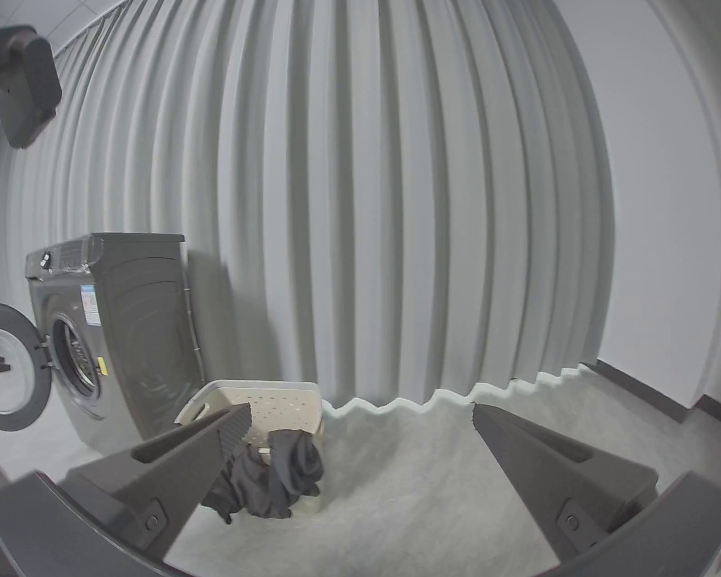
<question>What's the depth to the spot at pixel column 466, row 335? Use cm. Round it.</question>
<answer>104</answer>
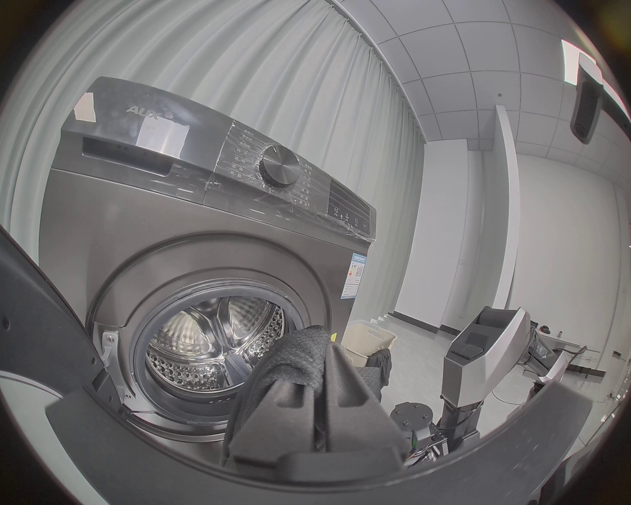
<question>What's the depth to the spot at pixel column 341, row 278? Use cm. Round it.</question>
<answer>37</answer>
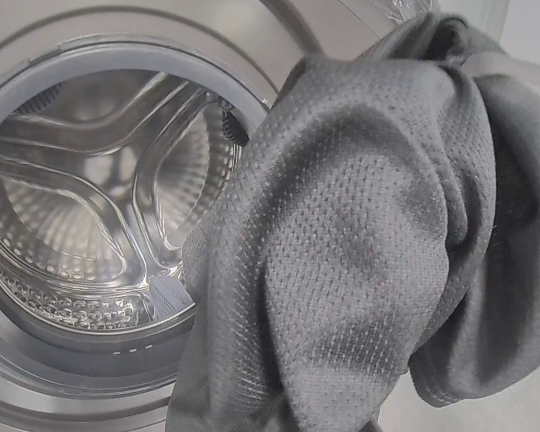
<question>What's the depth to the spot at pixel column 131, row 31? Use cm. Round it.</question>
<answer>15</answer>
